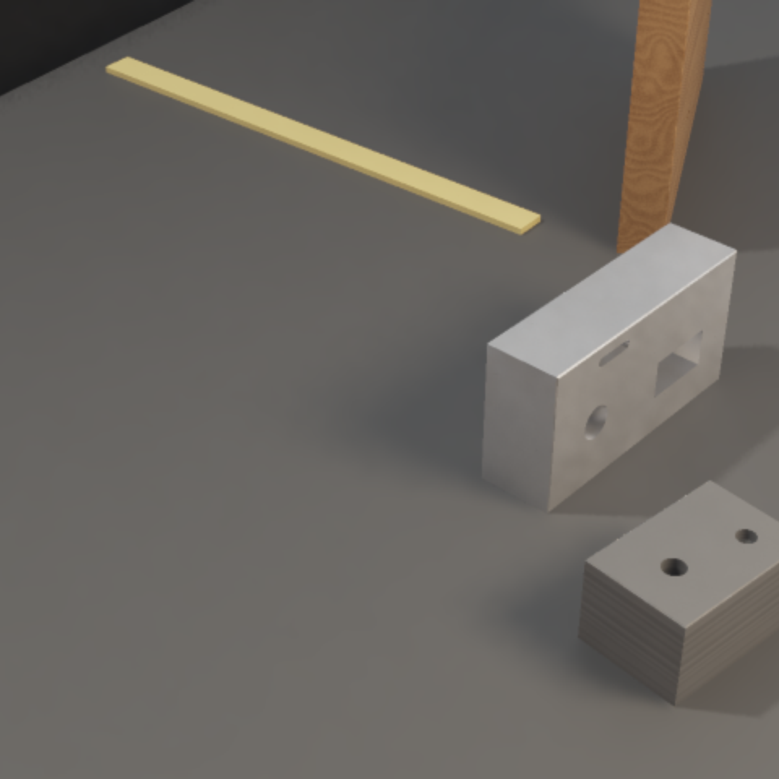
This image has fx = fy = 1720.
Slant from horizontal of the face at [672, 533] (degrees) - 0 degrees
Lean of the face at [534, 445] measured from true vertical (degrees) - 0 degrees
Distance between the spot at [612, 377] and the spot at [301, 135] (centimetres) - 30cm
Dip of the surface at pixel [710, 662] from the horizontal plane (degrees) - 90 degrees
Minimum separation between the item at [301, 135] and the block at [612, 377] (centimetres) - 11cm
